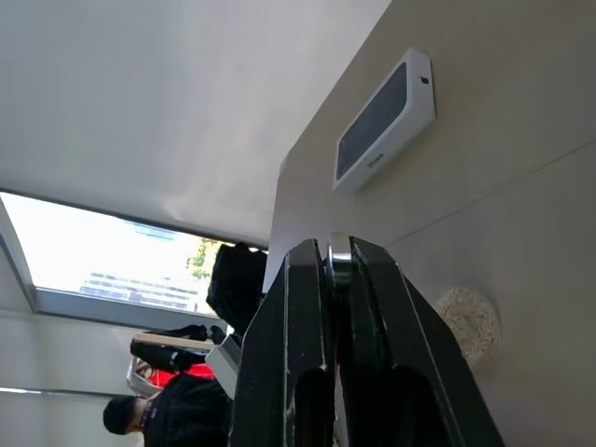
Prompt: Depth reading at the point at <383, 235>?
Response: 16.0 in

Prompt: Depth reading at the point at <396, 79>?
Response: 16.1 in

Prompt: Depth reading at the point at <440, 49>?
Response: 15.3 in

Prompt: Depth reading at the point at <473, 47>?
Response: 13.3 in

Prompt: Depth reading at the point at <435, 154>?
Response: 13.8 in

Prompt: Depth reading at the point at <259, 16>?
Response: 30.3 in

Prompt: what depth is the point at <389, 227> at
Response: 15.6 in

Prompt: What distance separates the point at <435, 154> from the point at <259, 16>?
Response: 23.4 in

